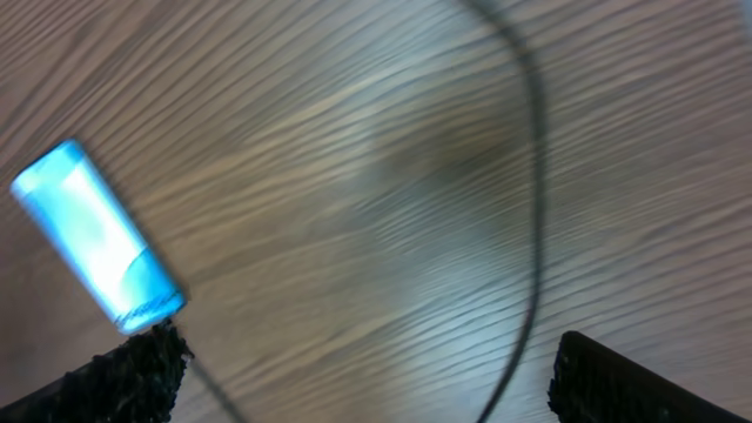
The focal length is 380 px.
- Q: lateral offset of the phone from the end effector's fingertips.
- left by 0.248m
